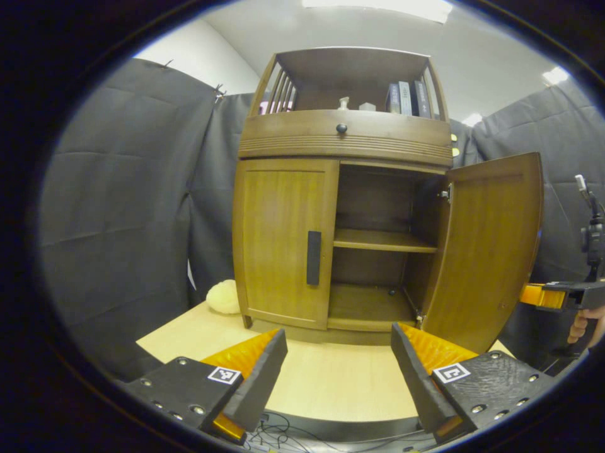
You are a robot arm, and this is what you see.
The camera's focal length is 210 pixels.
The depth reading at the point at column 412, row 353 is 8.1 cm.
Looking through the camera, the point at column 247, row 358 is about 9.1 cm away.
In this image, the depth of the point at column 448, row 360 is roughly 6.3 cm.
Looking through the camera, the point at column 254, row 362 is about 8.9 cm away.
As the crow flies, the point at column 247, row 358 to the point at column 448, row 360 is 11.4 cm.
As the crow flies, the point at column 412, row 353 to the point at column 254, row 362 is 9.1 cm.
